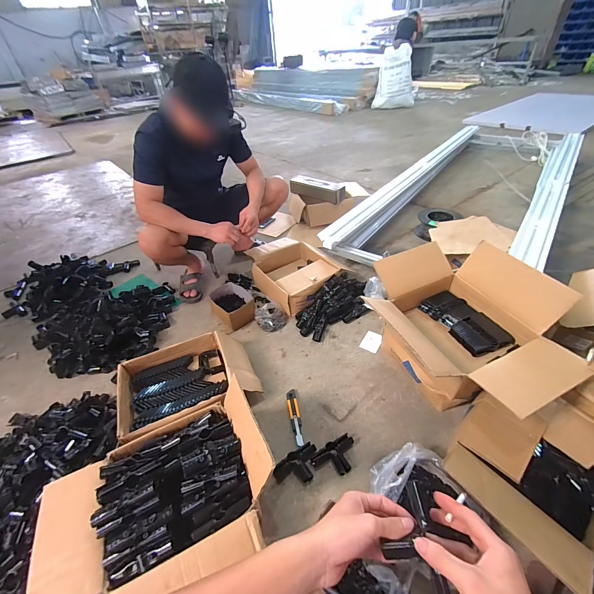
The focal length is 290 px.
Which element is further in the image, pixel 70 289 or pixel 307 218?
pixel 307 218

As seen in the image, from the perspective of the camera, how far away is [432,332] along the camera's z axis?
0.941 metres

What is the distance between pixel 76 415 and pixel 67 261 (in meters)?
0.876

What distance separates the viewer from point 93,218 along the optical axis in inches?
85.32

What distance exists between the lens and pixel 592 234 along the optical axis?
1.501 metres

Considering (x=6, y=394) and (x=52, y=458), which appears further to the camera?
(x=6, y=394)

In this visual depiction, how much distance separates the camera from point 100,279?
1.499m

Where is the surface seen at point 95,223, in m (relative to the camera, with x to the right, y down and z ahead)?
(-1.450, -0.527, 2.107)

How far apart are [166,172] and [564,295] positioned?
135.6 centimetres

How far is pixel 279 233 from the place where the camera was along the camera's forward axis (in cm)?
188.3

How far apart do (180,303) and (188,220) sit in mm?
419

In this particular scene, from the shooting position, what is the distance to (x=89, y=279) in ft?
4.679

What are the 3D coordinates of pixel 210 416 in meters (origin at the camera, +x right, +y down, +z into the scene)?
(-0.235, 0.324, 0.795)

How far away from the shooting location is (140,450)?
0.761 m

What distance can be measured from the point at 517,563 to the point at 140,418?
92.2 cm

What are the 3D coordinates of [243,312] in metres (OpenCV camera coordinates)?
(-0.224, 0.064, 1.220)

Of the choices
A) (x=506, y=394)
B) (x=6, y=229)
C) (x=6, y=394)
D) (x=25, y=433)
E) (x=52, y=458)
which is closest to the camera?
(x=506, y=394)

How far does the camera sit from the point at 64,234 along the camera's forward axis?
196.2cm

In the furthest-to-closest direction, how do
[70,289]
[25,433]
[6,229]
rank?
1. [6,229]
2. [70,289]
3. [25,433]

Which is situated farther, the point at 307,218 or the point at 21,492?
the point at 307,218

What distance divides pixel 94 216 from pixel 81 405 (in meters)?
1.780

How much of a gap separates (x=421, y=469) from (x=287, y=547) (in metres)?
0.559

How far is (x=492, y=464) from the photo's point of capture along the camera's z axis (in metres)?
0.680
